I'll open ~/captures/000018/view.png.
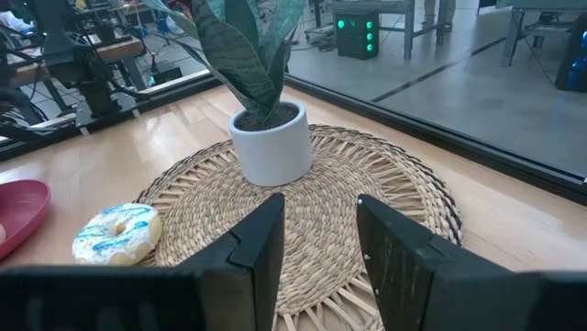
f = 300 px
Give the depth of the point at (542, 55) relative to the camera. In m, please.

2.33

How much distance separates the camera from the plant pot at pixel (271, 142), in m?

0.33

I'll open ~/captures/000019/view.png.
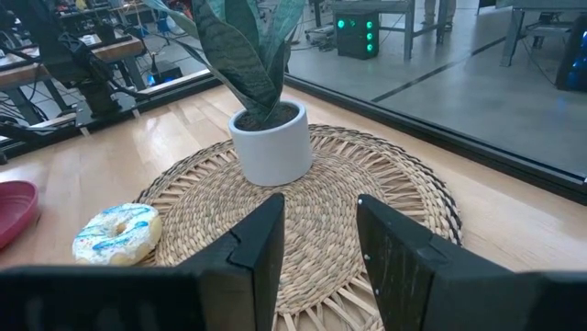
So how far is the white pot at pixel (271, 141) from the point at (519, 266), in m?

0.25

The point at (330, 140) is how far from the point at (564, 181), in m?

0.26

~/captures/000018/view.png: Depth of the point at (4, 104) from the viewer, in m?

0.42

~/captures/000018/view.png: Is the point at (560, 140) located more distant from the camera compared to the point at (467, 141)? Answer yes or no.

yes

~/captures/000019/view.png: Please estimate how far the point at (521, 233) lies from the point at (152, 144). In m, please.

0.54

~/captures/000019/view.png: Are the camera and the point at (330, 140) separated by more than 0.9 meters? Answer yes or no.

no

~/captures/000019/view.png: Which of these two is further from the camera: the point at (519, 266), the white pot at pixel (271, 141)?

white pot at pixel (271, 141)

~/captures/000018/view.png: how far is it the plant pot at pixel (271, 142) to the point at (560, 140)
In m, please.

1.82

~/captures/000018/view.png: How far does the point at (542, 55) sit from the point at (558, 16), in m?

0.28

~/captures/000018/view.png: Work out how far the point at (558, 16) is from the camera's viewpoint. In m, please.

2.18

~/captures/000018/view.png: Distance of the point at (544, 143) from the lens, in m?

1.49

